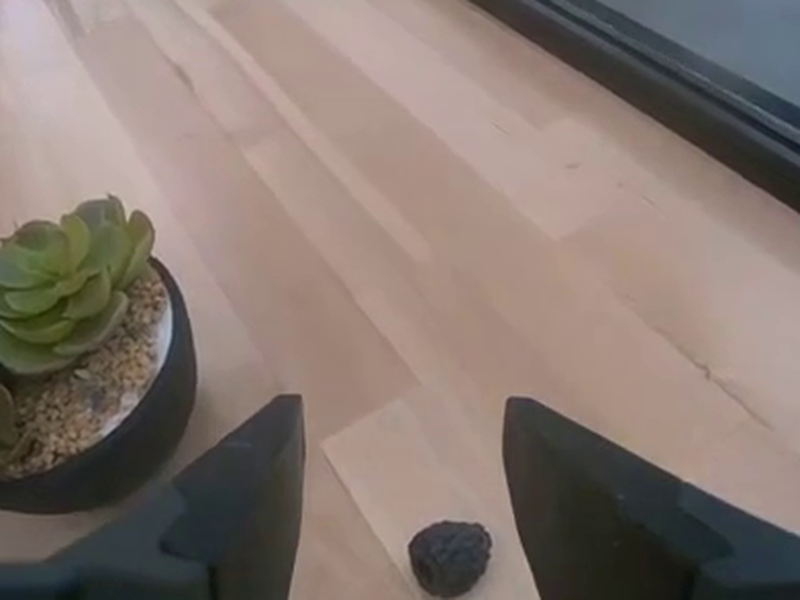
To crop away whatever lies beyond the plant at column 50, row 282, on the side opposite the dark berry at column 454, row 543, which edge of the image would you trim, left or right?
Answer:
left
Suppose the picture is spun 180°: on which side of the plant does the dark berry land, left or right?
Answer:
left
